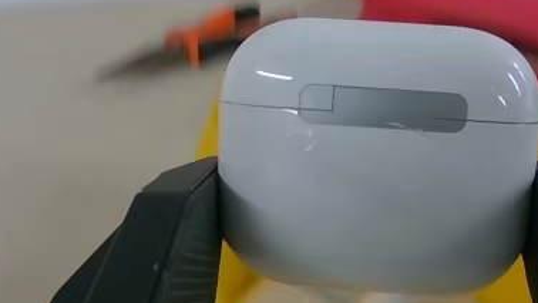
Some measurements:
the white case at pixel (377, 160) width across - 4.8 cm
